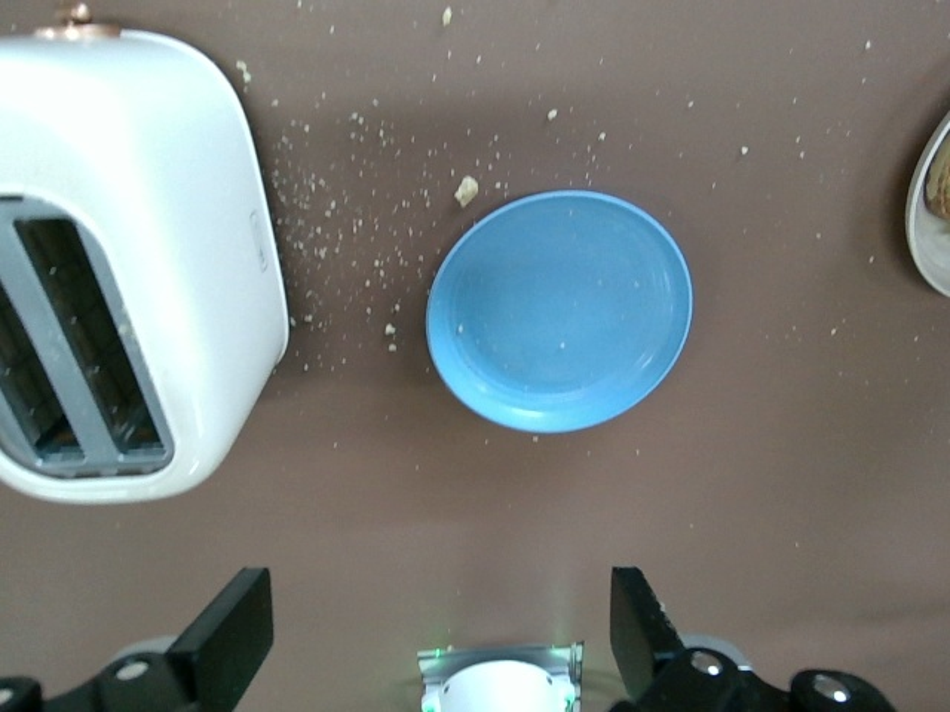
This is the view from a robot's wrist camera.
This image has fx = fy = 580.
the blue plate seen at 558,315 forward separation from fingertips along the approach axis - 29 cm
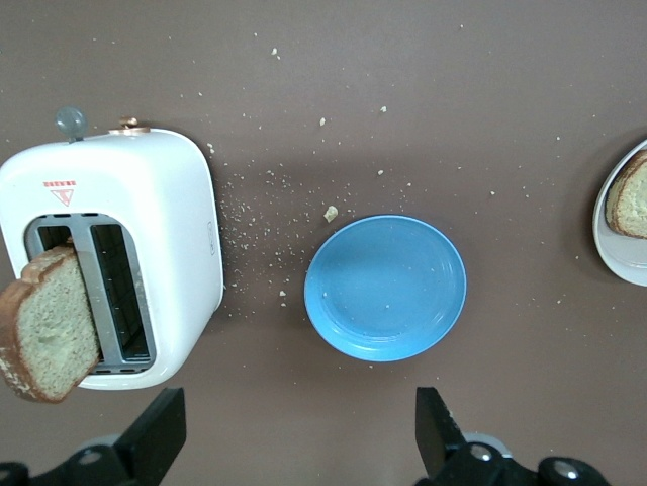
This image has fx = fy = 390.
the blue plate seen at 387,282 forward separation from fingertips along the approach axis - 33 cm
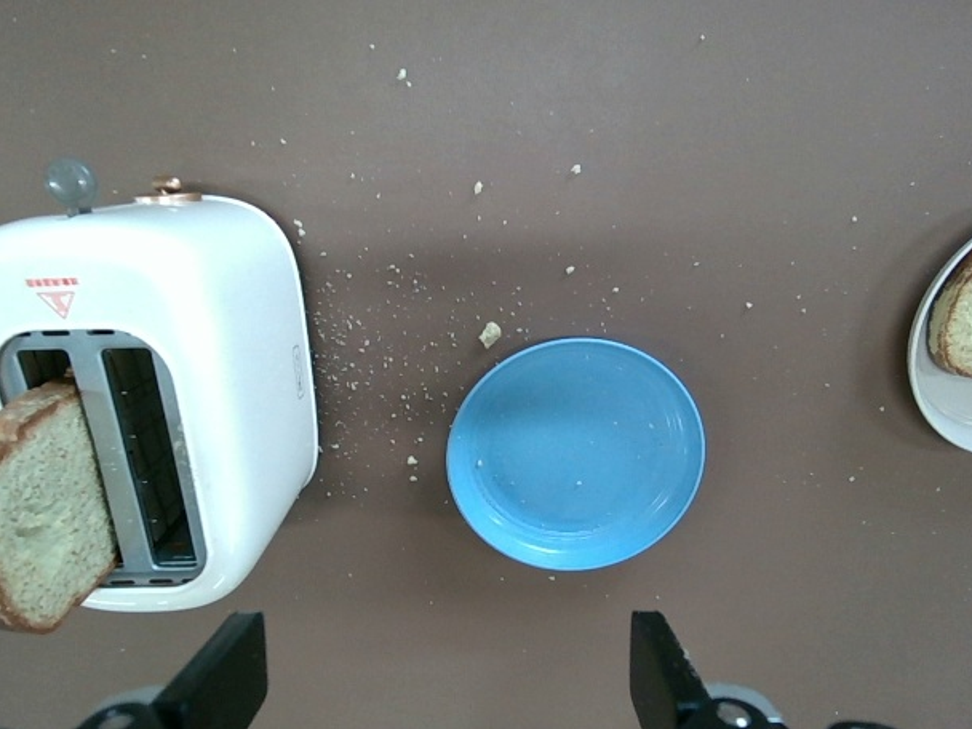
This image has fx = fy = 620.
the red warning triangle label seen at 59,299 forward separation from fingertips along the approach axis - 13 cm
